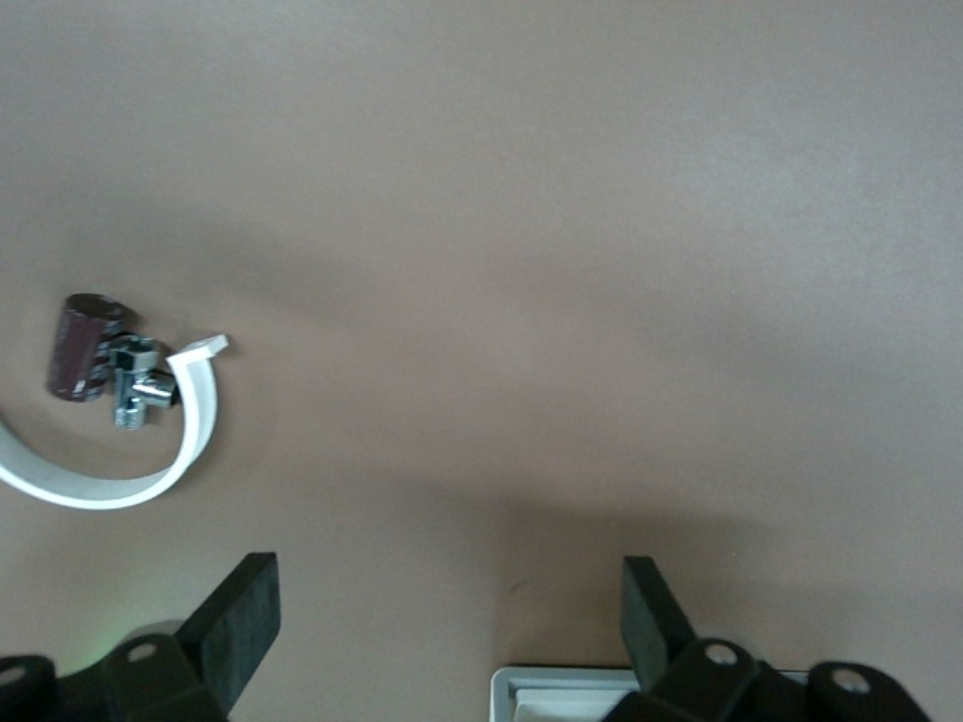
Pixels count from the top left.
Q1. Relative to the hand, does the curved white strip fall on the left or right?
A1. It's left for the curved white strip.

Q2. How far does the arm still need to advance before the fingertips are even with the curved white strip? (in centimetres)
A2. Around 21.3 cm to go.

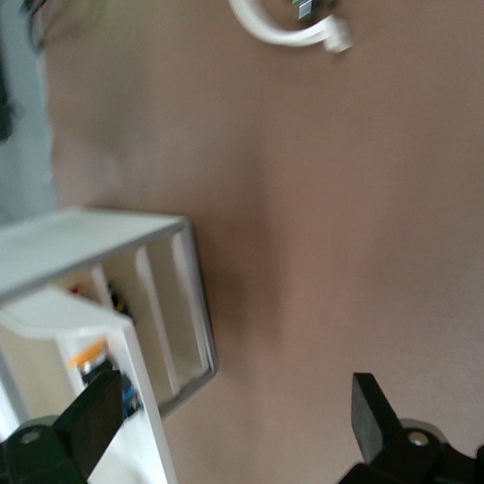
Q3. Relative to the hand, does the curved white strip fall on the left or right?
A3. It's right for the curved white strip.

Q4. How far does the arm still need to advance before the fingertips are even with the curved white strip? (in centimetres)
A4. Around 20.0 cm to go.

